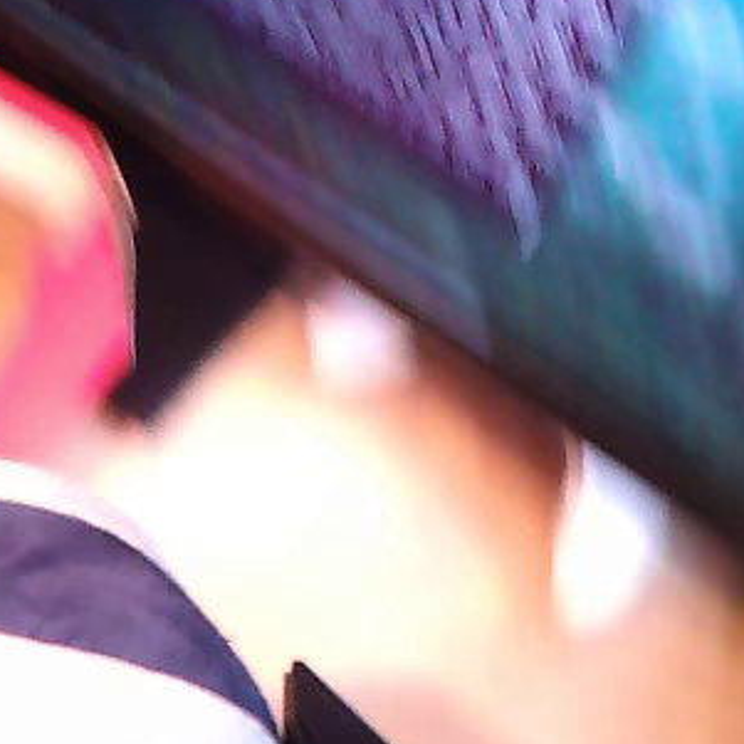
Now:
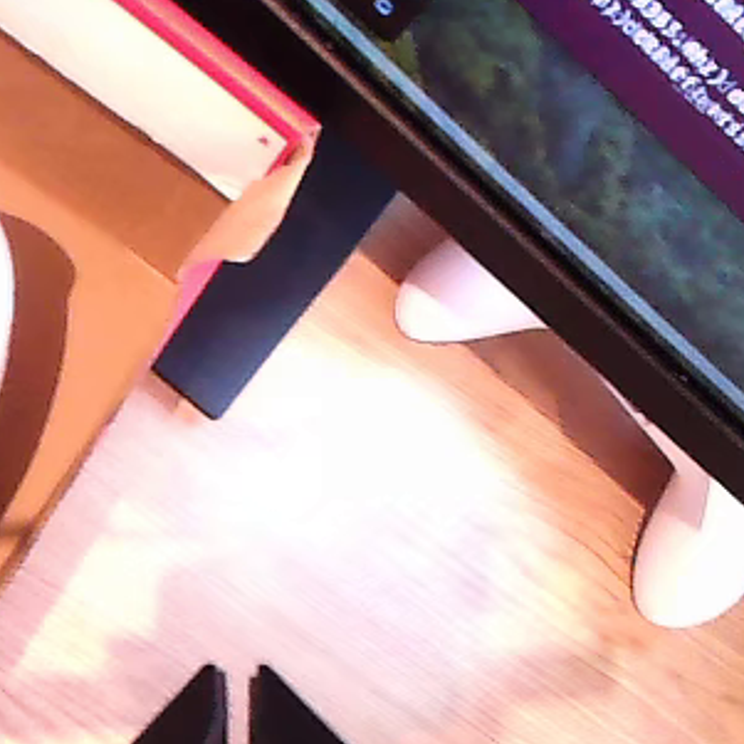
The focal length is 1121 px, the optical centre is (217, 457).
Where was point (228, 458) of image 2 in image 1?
[165, 479]
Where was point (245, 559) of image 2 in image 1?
[178, 558]
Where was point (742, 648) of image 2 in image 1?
[679, 643]
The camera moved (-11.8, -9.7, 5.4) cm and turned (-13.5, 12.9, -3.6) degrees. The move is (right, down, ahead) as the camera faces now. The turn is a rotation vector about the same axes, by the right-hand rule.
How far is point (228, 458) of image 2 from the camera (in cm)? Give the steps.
Match in image 1: (165, 479)
Lens distortion: small
With the camera's turn undone = (165, 479) rotated by (13.5, -12.9, 3.6) degrees = (-93, 194)
Shift in x = -93 − 228 = -321 px
Pixels from centre = -93 − 217 = -310 px
Depth = (focal length × move right − pixels from centre × move ahead) / shift = (1121 × (-11.8) − (-310) × 5.4) / (-321) = (-13227.8 − (-1674)) / (-321) = -11553.8 / (-321) = 36.0 cm
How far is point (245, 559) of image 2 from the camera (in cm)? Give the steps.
Match in image 1: (178, 558)
Lens distortion: small
With the camera's turn undone = (178, 558) rotated by (13.5, -12.9, 3.6) degrees = (-81, 279)
Shift in x = -81 − 245 = -326 px
Pixels from centre = -81 − 217 = -298 px
Depth = (focal length × move right − pixels from centre × move ahead) / shift = (1121 × (-11.8) − (-298) × 5.4) / (-326) = (-13227.8 − (-1609.2)) / (-326) = -11618.6 / (-326) = 35.6 cm
